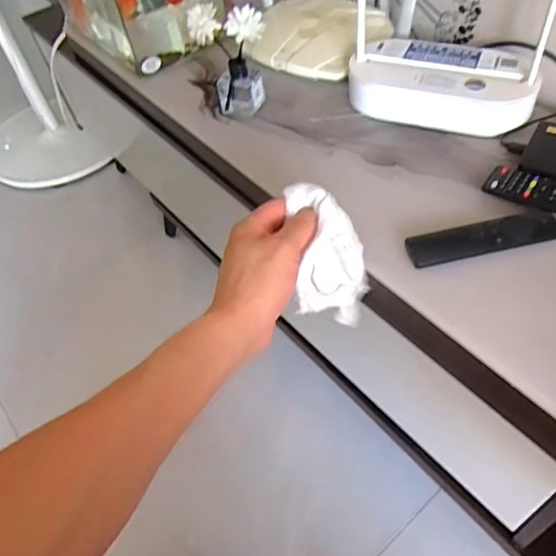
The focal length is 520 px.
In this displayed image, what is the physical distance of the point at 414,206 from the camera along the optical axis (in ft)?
1.777

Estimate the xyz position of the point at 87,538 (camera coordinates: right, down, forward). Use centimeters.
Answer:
(-10.6, 14.5, 29.2)

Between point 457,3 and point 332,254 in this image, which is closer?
point 332,254

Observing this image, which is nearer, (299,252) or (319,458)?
(299,252)

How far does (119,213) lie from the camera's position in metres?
1.448

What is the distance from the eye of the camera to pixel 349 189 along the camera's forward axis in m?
0.569

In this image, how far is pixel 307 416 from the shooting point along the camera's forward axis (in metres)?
0.841

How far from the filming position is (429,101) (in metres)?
0.610

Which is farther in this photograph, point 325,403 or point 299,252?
point 325,403

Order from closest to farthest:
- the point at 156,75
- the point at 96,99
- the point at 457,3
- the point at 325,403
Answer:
the point at 457,3 → the point at 156,75 → the point at 325,403 → the point at 96,99

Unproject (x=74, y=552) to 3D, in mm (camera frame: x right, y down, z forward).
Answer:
(-110, 150, 285)

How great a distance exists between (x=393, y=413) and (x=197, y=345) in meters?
0.415

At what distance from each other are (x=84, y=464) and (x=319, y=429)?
0.582 metres

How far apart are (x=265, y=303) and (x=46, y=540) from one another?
19.6cm

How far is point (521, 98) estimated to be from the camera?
22.97 inches

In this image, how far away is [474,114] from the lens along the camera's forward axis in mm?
595

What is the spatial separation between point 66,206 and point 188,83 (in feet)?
2.544

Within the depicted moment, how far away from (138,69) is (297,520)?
0.710 metres

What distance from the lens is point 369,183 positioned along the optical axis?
0.570m

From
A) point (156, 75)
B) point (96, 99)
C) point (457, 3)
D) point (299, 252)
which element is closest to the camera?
point (299, 252)

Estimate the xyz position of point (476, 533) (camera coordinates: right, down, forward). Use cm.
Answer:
(28.4, 36.6, 71.7)

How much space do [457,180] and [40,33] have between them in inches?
37.81

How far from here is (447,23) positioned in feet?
2.318
